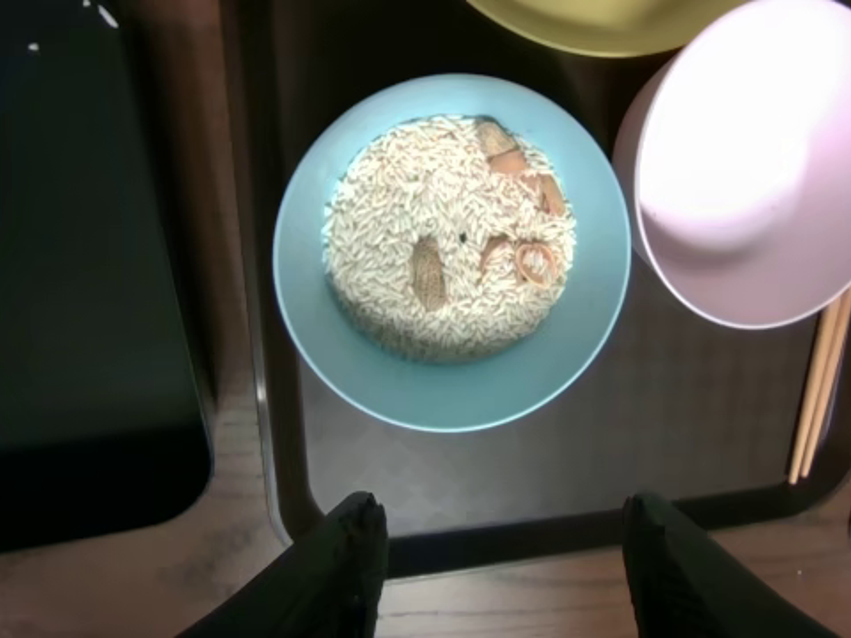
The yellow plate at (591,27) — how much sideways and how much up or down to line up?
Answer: 3.6 centimeters right, then 7.6 centimeters up.
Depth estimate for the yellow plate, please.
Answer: 22.1 centimeters.
